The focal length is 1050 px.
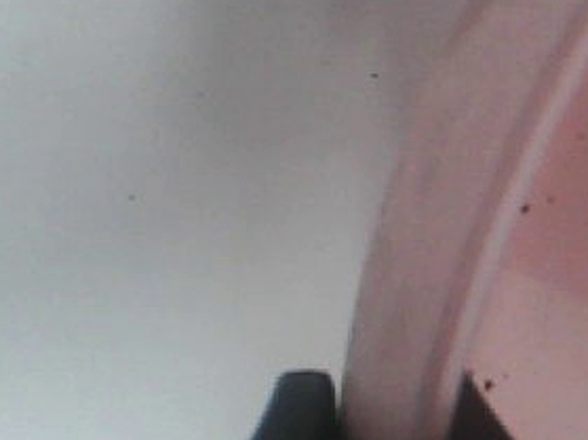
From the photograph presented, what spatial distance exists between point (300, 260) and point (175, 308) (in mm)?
24

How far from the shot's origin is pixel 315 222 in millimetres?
189

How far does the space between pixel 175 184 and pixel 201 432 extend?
0.047m

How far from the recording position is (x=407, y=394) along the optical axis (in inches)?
3.62

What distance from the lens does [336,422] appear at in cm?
10.4

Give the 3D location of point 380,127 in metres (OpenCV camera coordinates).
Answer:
(0.015, -0.017, 0.187)

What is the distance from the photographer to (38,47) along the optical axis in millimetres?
163

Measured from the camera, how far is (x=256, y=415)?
0.645ft

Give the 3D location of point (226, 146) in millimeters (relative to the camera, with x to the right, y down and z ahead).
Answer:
(-11, -13, 179)

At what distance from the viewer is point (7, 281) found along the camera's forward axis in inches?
6.82

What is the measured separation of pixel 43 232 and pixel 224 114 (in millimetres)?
35

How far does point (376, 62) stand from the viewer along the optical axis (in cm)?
18.3

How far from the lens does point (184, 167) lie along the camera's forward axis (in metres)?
0.177

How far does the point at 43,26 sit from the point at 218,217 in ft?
0.142

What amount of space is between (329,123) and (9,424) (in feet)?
0.242

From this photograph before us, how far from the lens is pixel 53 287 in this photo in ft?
0.578

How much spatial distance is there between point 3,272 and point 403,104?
0.074 meters

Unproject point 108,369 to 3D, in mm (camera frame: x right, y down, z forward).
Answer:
(-32, 25, 184)
